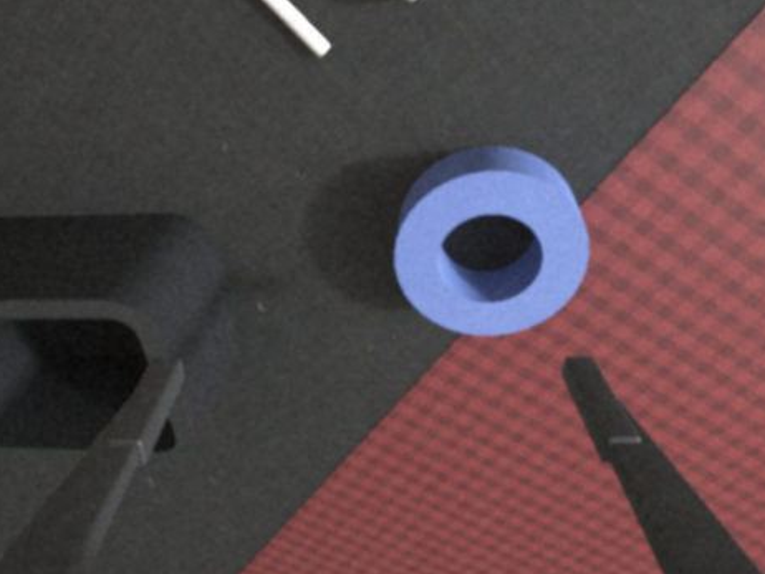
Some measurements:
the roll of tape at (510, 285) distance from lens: 7.9 inches
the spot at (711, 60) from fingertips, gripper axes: 3.7 inches to the right / 2.8 inches up / 1.8 inches forward
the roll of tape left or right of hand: Right
